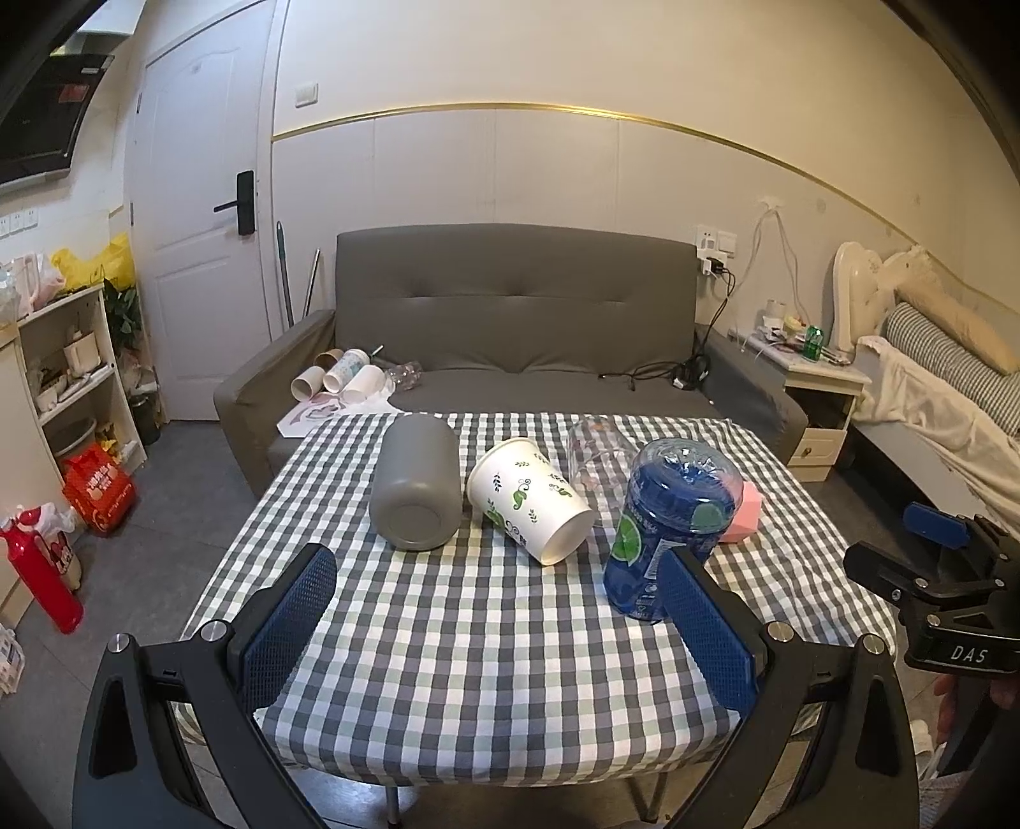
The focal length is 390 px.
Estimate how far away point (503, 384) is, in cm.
107.7
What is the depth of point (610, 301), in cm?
110.4
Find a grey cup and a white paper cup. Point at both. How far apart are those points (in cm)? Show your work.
Grey cup: pixel (417, 488), depth ~ 26.6 cm
White paper cup: pixel (532, 497), depth ~ 26.9 cm
Gap across the image ~ 7.9 cm
Depth gap = 26.9 - 26.6 = 0.3 cm
Total distance = sqrt(gap across the image**2 + depth gap**2) = sqrt(7.9**2 + 0.3**2) = 7.9 cm
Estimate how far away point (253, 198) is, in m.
1.028
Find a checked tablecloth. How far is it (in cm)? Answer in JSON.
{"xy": [485, 638], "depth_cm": 22.7}
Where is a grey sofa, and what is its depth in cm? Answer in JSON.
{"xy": [510, 319], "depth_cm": 113.2}
